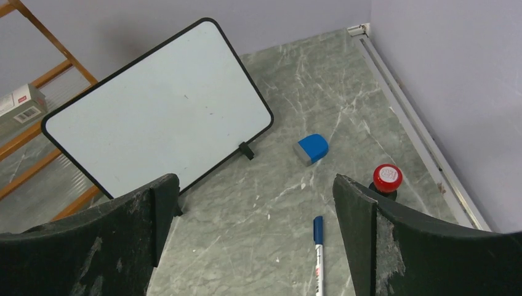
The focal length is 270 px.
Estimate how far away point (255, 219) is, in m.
0.427
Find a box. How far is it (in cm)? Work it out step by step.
Position in the image: (22, 105)
Edge pixels: (11, 93), (26, 125)
Size in the image = sqrt((26 - 11)^2 + (125 - 93)^2) = 35 px
True size ≈ 5.5 cm
Depth = focal length * true size / size in the image = 270 * 5.5 / 35 = 42.4 cm
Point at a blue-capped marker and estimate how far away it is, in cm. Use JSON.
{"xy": [317, 221], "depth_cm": 39.7}
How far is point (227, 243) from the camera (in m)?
0.415
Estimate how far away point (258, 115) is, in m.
0.476
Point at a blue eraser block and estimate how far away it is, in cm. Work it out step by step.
Position in the image: (310, 148)
Edge pixels: (299, 157), (325, 139)
Size in the image = sqrt((325 - 299)^2 + (157 - 139)^2) = 32 px
True size ≈ 5.6 cm
Depth = focal length * true size / size in the image = 270 * 5.6 / 32 = 47.2 cm
